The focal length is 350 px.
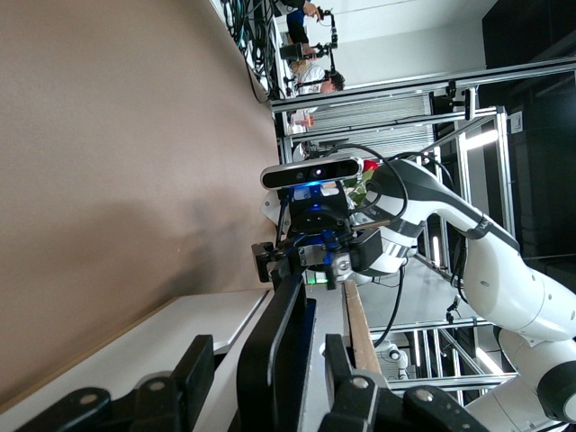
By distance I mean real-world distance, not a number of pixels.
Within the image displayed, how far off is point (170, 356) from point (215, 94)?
1.765ft

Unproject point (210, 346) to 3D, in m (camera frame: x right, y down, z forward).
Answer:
(-0.036, 0.056, 0.154)

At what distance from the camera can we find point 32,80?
240mm

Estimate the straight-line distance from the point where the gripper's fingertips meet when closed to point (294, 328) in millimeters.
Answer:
53

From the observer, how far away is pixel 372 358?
18.7 centimetres

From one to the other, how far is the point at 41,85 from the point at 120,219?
12.4cm

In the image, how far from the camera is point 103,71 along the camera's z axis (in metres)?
0.32

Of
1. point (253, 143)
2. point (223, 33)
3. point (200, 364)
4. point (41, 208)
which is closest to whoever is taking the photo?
point (200, 364)

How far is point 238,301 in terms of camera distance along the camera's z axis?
1.171ft

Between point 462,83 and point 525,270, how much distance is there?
3.031ft

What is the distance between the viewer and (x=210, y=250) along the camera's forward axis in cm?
54.6

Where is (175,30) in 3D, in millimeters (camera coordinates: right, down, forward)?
(-167, -273, 498)

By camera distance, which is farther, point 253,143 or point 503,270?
point 253,143

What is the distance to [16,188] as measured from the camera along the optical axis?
0.718 ft

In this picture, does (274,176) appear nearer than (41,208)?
No

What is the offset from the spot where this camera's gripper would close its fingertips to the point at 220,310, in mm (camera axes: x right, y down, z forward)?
(-57, 24, 165)

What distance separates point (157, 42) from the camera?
43.5 centimetres

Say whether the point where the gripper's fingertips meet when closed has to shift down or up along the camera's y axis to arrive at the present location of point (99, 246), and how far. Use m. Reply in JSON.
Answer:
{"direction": "up", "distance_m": 0.040}

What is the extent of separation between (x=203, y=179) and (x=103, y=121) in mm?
242

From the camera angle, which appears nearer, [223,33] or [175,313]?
[175,313]

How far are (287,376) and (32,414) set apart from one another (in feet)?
0.47

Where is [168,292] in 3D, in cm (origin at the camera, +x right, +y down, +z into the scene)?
(-14.1, 8.4, 40.3)

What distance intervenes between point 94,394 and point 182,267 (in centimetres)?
34.7

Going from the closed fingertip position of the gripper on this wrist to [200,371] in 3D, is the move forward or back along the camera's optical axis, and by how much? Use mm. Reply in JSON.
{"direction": "back", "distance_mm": 26}

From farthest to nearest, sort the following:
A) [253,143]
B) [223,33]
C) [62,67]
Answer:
[253,143]
[223,33]
[62,67]

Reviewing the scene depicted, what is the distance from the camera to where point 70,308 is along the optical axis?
254mm

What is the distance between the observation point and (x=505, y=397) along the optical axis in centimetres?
59.8
